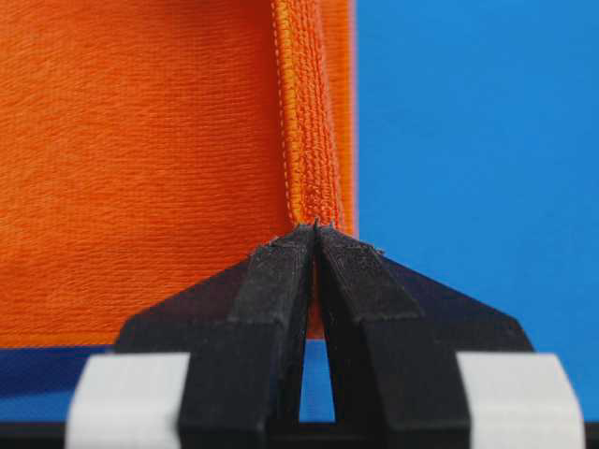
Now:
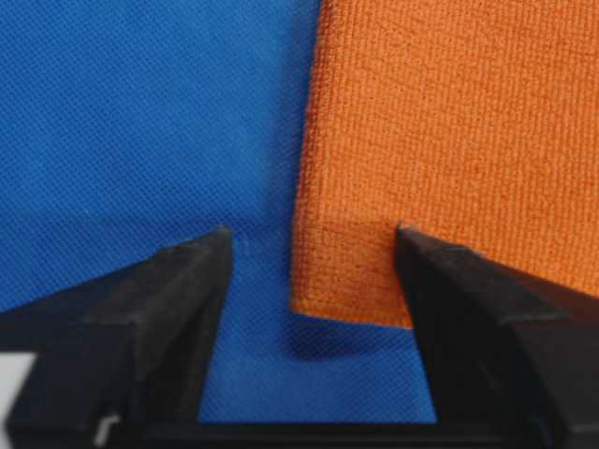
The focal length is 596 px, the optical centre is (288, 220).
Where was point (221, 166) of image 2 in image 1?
out of view
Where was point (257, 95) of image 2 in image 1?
out of view
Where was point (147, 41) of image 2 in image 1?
out of view
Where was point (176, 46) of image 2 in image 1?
out of view
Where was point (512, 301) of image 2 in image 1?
on the gripper
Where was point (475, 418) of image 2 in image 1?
on the gripper
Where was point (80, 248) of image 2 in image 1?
out of view
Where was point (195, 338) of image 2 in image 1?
on the gripper
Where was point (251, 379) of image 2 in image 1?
out of view
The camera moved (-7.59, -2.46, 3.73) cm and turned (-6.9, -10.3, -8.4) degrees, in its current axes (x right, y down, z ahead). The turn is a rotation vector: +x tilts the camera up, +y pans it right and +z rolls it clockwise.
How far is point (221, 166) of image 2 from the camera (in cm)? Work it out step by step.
In image 1: out of view, so can't triangulate
Estimated depth: about 17.2 cm
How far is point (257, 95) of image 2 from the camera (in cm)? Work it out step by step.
In image 1: out of view, so can't triangulate
Estimated depth: about 17.4 cm
